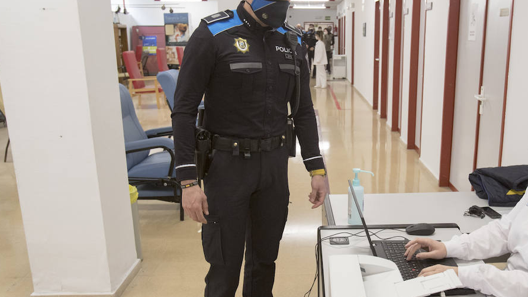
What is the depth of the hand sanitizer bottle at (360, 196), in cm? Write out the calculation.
Endpoints: (363, 169), (351, 225)
Actual span: about 23.8 cm
Apparent span = sqrt((363 - 351)^2 + (225 - 169)^2) = 57 px
Focal length: about 500 px
Distance = focal length * actual span / apparent span = 500 * 23.8 / 57 = 208.8 cm
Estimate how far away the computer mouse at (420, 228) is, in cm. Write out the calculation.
Endpoints: (405, 229), (435, 229)
Actual span: about 11.4 cm
Apparent span = 435 - 405 = 30 px
Distance = focal length * actual span / apparent span = 500 * 11.4 / 30 = 190.0 cm
